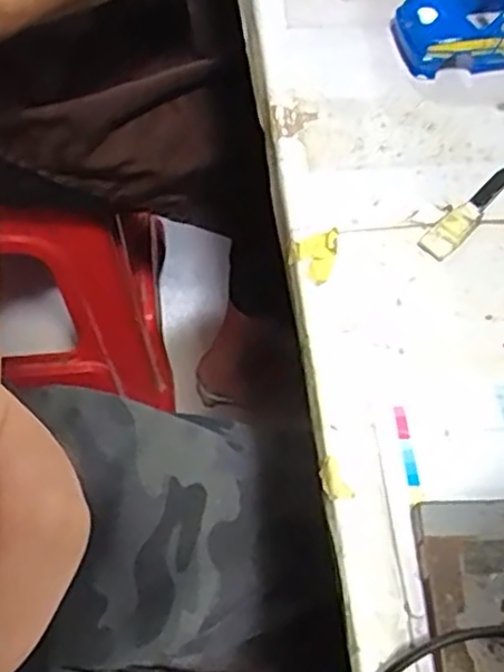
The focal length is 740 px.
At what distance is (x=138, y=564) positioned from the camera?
464 millimetres

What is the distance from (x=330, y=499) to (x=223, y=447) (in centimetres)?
21.9

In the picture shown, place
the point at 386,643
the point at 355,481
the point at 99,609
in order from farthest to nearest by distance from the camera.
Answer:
the point at 99,609 > the point at 355,481 > the point at 386,643

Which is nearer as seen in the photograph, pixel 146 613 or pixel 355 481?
pixel 355 481

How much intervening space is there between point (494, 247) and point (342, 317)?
8.6 centimetres

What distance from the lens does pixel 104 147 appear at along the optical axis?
619mm

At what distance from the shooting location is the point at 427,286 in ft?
1.12

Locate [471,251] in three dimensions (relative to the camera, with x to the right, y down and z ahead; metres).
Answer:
(0.105, -0.041, 0.356)

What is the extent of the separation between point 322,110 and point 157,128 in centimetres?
25.4

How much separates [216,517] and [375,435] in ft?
0.70

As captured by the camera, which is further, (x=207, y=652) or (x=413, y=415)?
(x=207, y=652)

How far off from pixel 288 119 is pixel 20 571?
13.19 inches

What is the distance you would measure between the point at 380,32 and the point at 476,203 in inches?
5.40

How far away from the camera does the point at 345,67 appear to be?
416 mm

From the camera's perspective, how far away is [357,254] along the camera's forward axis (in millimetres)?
350

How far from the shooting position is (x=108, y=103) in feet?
1.95

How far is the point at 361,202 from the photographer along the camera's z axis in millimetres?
364

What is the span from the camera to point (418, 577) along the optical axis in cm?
27.7

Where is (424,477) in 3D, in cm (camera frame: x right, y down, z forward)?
(6.8, 5.6, 29.4)

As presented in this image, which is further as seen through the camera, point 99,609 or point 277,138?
point 99,609

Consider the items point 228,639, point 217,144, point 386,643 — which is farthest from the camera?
point 217,144

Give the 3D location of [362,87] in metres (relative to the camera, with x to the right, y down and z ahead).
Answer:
(0.062, -0.139, 0.408)

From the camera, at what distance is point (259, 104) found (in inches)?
16.28
